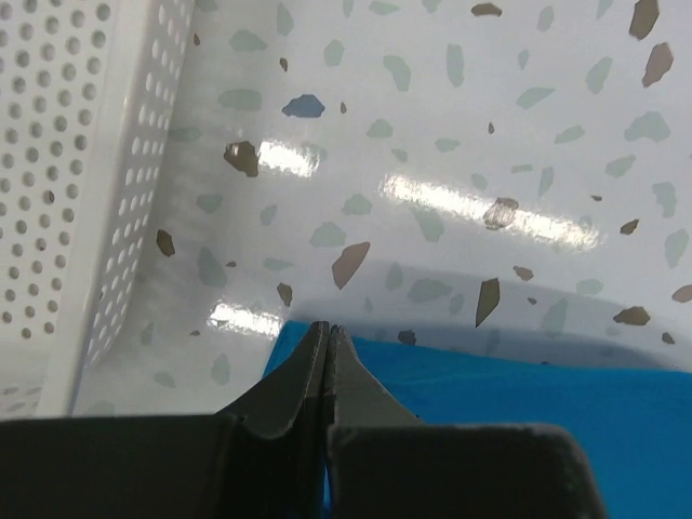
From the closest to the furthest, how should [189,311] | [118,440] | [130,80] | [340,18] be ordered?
[118,440]
[130,80]
[340,18]
[189,311]

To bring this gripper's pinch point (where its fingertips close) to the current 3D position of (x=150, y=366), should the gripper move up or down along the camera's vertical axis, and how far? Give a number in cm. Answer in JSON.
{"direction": "down", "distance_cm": 3.0}

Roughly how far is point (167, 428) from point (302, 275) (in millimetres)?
182

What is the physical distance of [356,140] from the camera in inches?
8.06

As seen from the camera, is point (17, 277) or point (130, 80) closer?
point (130, 80)

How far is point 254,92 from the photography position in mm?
201

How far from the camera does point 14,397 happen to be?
0.199 meters

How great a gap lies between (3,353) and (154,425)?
9.70 inches

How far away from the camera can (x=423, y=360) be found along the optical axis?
219 millimetres

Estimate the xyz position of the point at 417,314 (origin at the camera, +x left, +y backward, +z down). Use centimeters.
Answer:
(-3.4, -21.9, 2.6)

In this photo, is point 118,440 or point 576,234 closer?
point 118,440

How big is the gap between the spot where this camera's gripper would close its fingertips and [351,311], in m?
0.071

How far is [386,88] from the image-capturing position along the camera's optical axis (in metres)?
0.201

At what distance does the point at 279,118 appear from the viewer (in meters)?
0.203

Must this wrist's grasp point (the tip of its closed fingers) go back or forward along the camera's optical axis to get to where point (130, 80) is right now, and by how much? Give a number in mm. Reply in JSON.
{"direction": "back", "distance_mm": 31}

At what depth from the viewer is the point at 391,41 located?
0.198 meters

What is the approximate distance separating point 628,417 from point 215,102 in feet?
0.857

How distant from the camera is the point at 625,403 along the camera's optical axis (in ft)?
0.714

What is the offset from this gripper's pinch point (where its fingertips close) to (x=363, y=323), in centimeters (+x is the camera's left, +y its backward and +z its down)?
(-1.4, -7.1, 0.7)

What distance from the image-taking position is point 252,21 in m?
0.196

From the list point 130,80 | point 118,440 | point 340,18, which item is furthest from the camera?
point 340,18

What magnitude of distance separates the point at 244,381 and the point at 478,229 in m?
0.145

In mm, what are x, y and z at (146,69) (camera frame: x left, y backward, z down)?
(61, -123, -57)

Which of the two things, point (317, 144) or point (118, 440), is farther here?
point (317, 144)

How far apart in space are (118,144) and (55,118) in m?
0.110

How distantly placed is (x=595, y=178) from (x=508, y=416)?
0.416ft

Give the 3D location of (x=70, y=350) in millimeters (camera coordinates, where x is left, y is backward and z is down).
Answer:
(88, -131, 28)
